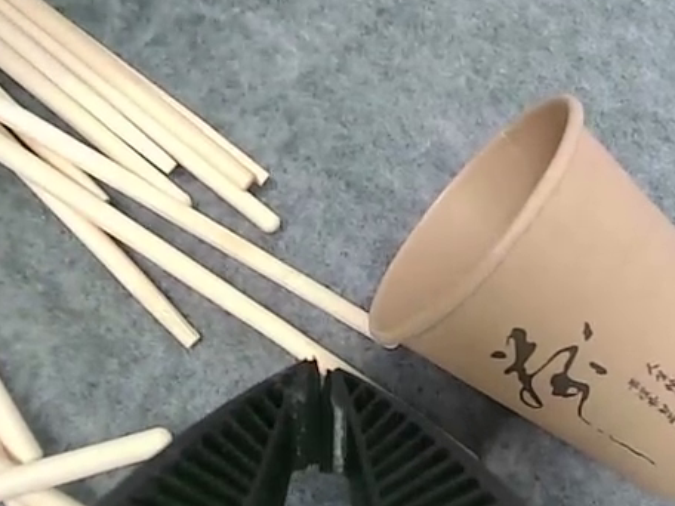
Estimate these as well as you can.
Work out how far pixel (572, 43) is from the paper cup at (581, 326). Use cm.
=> 10.9
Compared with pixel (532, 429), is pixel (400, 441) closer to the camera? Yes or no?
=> Yes.
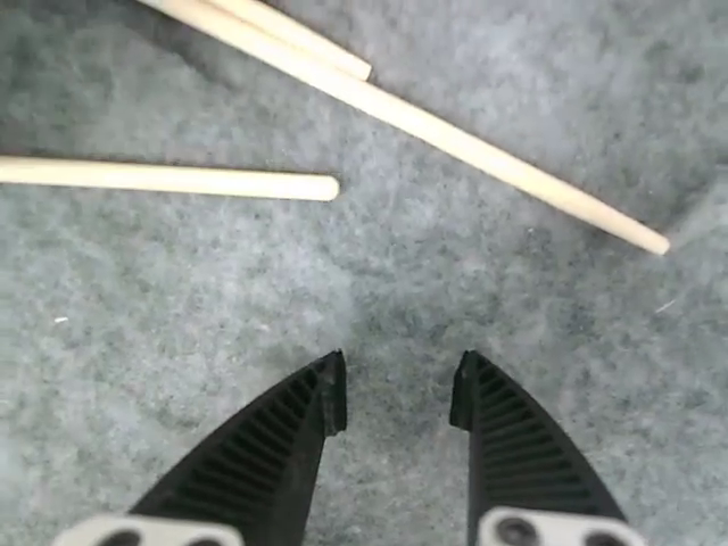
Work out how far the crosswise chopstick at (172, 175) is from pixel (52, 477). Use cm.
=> 8.4
